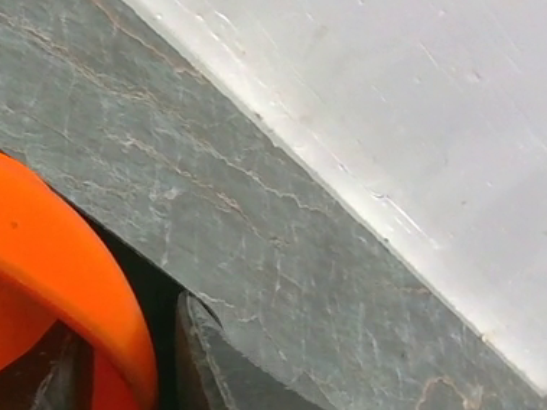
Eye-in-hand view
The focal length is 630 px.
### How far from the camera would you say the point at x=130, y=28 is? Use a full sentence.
The point at x=130, y=28 appears at a camera distance of 31.5 cm.

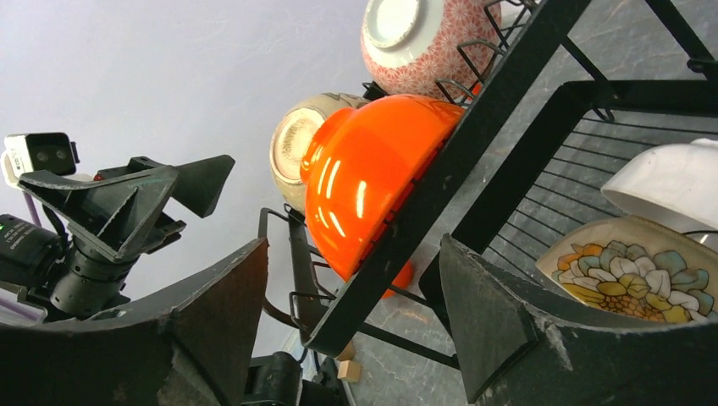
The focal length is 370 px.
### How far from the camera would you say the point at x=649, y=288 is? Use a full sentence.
The point at x=649, y=288 appears at a camera distance of 19.3 cm.

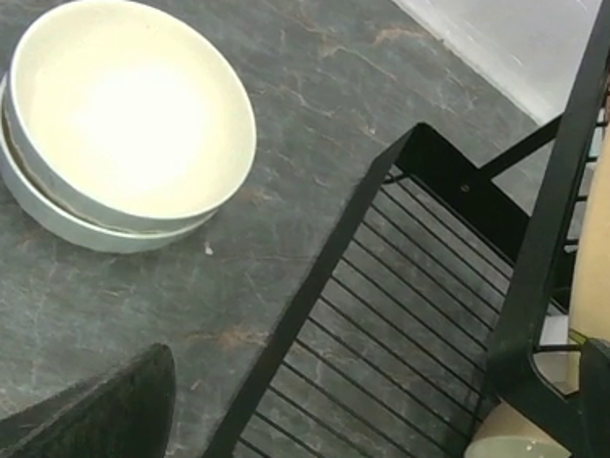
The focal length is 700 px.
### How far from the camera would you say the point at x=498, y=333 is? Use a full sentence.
The point at x=498, y=333 appears at a camera distance of 20.9 cm.

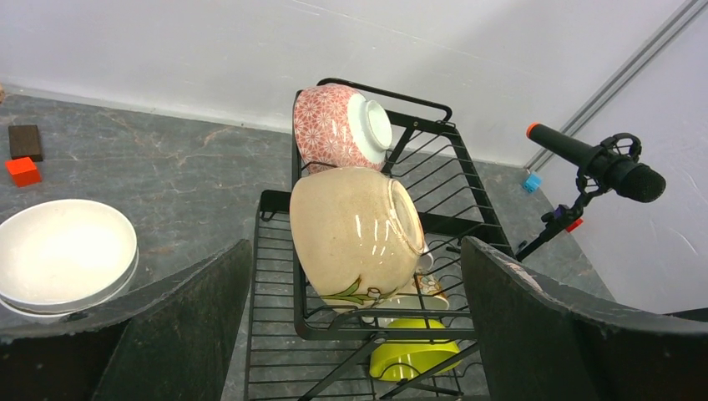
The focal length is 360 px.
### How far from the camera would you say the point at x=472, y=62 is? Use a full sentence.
The point at x=472, y=62 appears at a camera distance of 71.9 cm.

